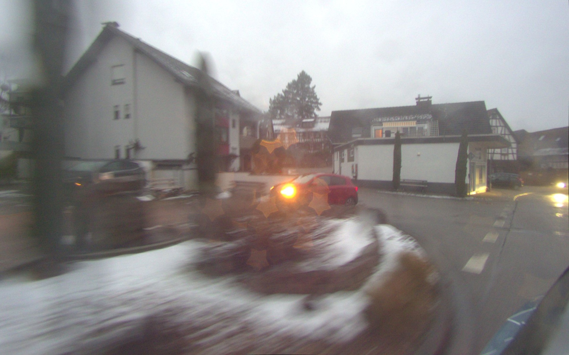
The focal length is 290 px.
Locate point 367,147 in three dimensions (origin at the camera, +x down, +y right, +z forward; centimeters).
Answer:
(-221, 731, 2493)

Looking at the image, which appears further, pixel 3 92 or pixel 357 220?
pixel 3 92

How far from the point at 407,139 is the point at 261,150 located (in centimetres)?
1285

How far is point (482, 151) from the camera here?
88.8 feet

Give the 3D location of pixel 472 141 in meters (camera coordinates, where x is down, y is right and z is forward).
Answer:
(-2.50, 15.40, 23.64)

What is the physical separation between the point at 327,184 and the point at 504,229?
5663 mm

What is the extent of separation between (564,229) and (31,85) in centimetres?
1261

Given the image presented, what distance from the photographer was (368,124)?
120 ft

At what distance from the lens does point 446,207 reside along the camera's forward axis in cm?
1319

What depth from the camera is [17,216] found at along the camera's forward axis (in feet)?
11.1

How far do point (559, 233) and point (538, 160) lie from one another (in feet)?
172

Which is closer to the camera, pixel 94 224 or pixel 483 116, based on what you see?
pixel 94 224

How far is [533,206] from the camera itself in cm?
1520

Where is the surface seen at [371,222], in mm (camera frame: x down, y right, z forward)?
(1369, 2635, 8546)

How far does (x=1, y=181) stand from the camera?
1601cm

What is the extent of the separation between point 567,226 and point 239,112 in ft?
72.8

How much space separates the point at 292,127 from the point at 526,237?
213 feet

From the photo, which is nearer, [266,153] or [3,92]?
[266,153]

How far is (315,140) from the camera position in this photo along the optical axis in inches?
2691

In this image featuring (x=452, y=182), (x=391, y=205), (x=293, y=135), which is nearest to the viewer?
(x=391, y=205)

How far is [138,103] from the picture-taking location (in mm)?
20674

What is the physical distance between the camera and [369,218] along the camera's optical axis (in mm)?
8634

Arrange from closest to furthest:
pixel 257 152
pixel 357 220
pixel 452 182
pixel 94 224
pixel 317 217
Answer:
1. pixel 94 224
2. pixel 357 220
3. pixel 317 217
4. pixel 257 152
5. pixel 452 182
